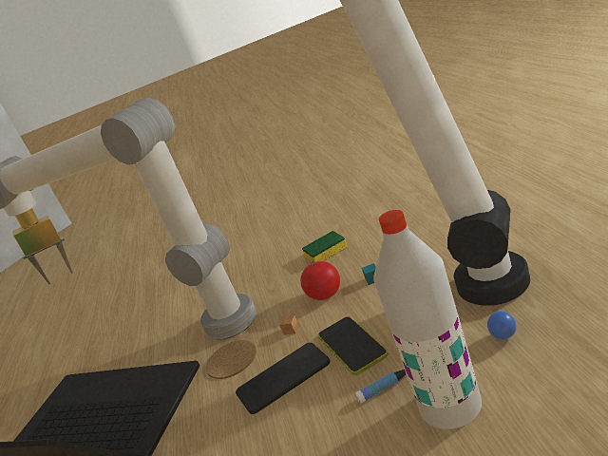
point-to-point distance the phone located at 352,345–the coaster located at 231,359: 242 millimetres.
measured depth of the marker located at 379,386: 869 millimetres.
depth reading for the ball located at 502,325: 863 millimetres.
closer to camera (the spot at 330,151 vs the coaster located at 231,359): The coaster located at 231,359.
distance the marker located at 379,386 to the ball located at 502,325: 205 millimetres.
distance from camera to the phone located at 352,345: 984 millimetres.
